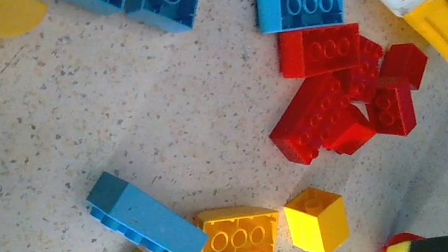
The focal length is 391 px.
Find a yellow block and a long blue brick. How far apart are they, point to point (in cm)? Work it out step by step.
Yellow block: at (318, 222), depth: about 28.1 cm
Long blue brick: at (145, 218), depth: about 19.9 cm
Gap in the image plane: about 11.6 cm
Depth gap = 28.1 - 19.9 = 8.2 cm
Total distance = sqrt(gap in the image plane^2 + depth gap^2) = sqrt(11.6^2 + 8.2^2) = 14.2 cm
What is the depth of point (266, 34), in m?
0.267
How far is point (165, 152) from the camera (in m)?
0.237
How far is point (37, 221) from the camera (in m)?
0.199
